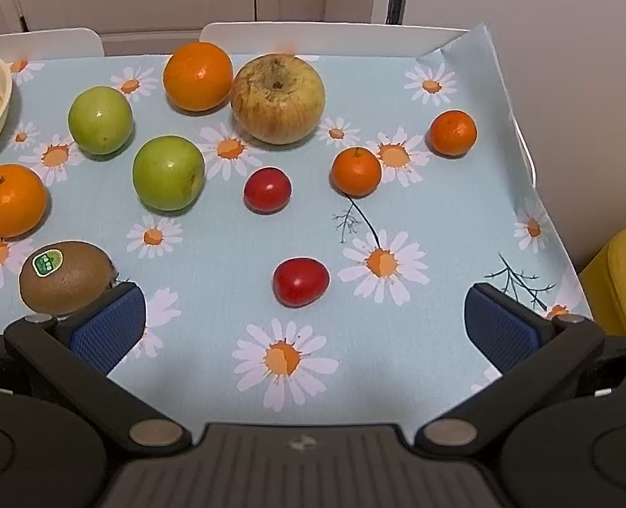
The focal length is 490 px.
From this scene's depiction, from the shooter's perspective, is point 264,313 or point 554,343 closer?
point 554,343

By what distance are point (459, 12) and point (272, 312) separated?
15.89 inches

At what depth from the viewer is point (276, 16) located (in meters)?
1.34

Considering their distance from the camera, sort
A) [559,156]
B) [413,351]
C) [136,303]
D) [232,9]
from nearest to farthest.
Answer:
[136,303]
[413,351]
[559,156]
[232,9]

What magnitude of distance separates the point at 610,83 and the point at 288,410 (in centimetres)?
62.3

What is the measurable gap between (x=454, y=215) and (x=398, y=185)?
0.163ft

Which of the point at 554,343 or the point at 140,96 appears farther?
the point at 140,96

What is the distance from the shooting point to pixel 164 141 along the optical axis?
33.3 centimetres

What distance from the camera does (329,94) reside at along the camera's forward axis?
1.429ft

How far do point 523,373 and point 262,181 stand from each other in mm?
292

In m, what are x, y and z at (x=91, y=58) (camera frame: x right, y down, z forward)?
(-0.229, -0.195, 0.450)

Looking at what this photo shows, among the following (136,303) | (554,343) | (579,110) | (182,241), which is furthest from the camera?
(579,110)

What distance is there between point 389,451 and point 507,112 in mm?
375

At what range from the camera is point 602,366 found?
8.2cm

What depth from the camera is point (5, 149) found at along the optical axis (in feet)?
1.26

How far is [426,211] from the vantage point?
0.37m

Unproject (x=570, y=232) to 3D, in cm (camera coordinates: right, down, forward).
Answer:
(51.9, -2.7, 91.9)

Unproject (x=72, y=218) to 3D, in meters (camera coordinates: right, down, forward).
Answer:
(-0.183, -0.022, 0.352)

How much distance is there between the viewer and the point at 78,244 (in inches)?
11.97

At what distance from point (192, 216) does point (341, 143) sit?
13.7cm

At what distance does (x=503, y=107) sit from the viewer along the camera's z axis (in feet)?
1.25

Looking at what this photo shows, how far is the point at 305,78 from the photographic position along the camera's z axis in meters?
0.36
